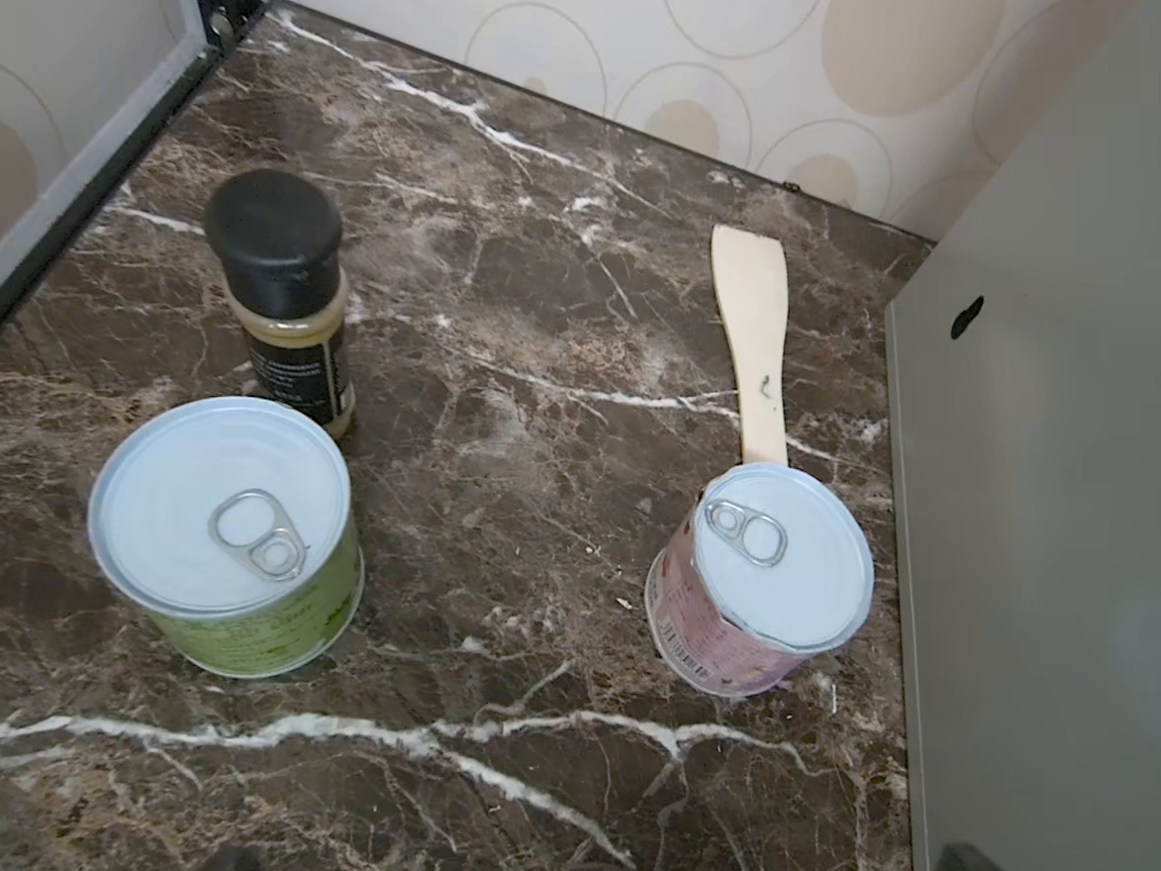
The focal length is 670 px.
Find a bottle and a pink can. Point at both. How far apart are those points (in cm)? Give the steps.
Bottle: pixel (274, 225), depth ≈ 21.1 cm
Pink can: pixel (762, 575), depth ≈ 25.1 cm
Gap in the image plane ≈ 19.7 cm
Depth gap = 25.1 − 21.1 = 4.0 cm
Total distance = √(gap in the image plane² + depth gap²) = √(19.7² + 4.0²) = 20.1 cm
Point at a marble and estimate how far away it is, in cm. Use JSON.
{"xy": [485, 782], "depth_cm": 25.2}
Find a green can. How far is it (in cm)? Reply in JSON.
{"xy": [221, 530], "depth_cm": 21.1}
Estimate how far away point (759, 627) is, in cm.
24.2
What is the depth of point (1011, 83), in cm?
43.5
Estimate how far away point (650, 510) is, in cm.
32.4
